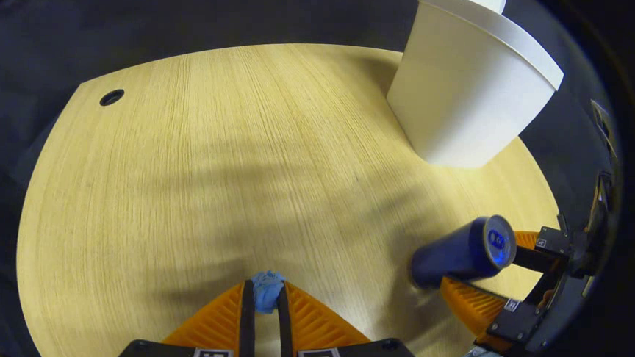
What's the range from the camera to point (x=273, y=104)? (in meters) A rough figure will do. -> 0.28 m or so.
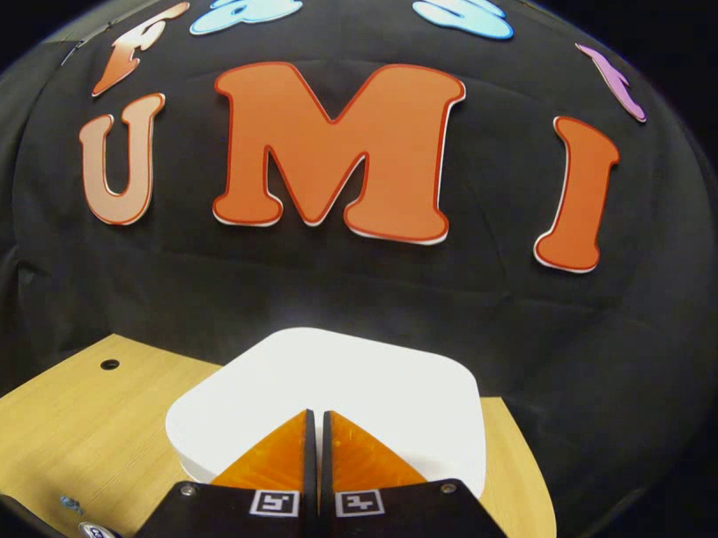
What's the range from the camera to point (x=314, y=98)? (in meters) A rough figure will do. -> 0.31 m or so.
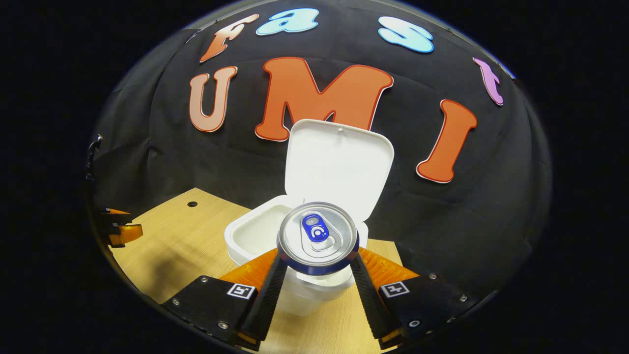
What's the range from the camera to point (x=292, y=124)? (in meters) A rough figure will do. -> 0.40 m or so.
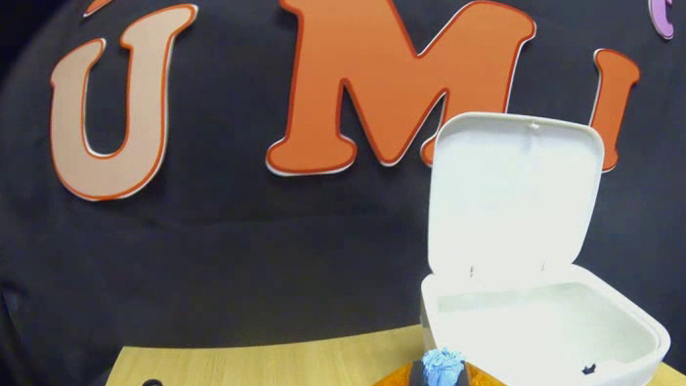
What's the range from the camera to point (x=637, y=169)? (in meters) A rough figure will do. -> 0.43 m or so.
